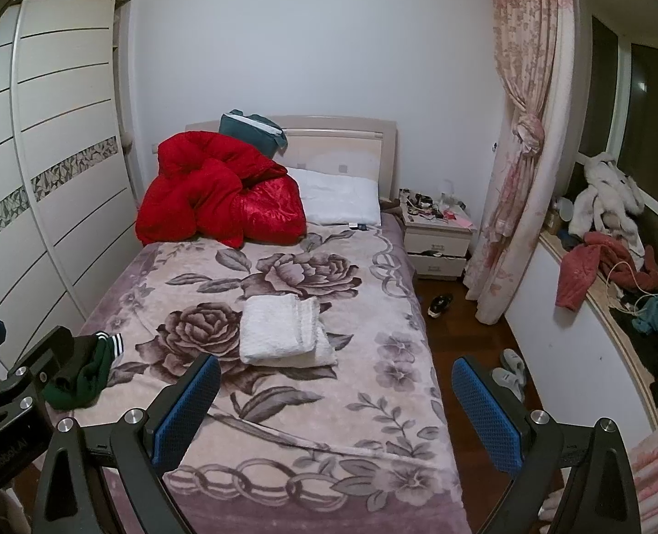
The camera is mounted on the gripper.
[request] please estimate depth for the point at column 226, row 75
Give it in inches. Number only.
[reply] 57.0
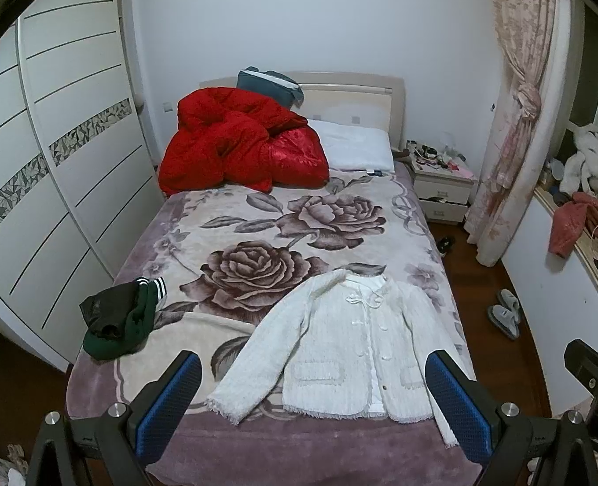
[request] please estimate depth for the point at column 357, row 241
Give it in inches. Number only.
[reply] 45.1
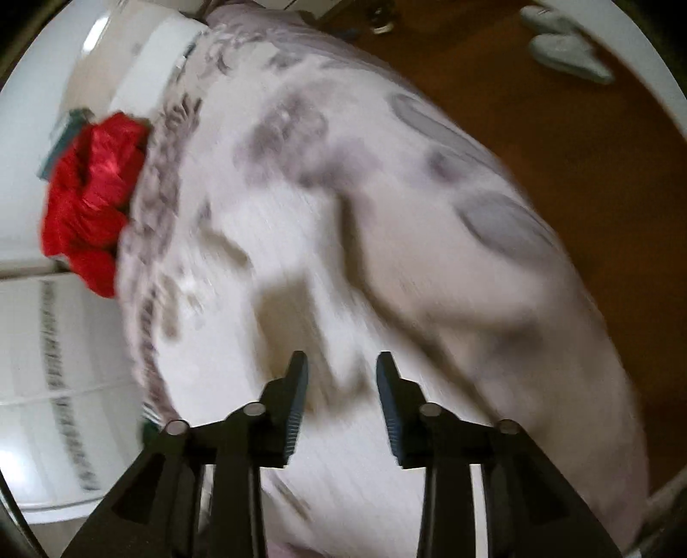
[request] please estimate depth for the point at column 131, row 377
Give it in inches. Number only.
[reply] 53.3
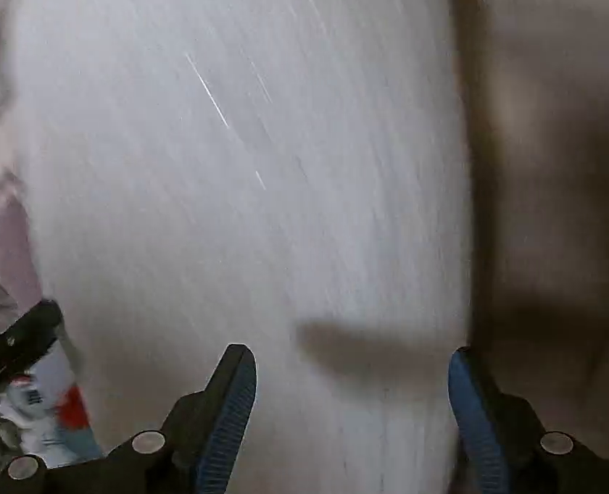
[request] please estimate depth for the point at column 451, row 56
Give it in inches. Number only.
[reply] 5.4
